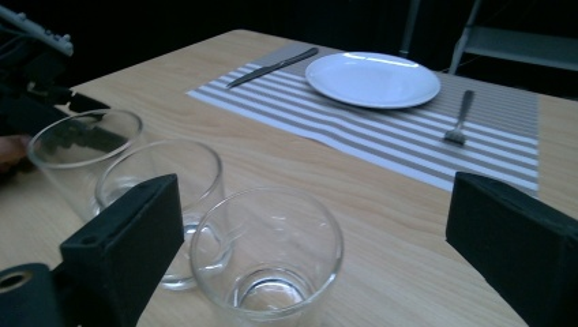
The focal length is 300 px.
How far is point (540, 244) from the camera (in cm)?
6.3
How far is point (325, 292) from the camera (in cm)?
12.6
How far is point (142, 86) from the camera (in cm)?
46.8
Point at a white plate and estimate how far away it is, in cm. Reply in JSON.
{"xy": [378, 81], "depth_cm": 47.4}
